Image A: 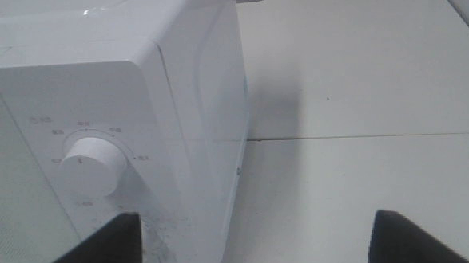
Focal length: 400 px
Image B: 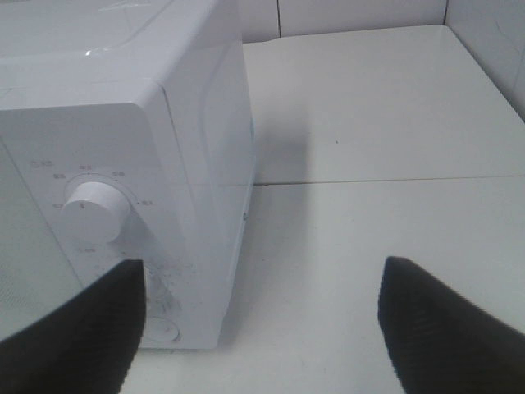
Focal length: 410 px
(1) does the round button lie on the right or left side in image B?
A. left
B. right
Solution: A. left
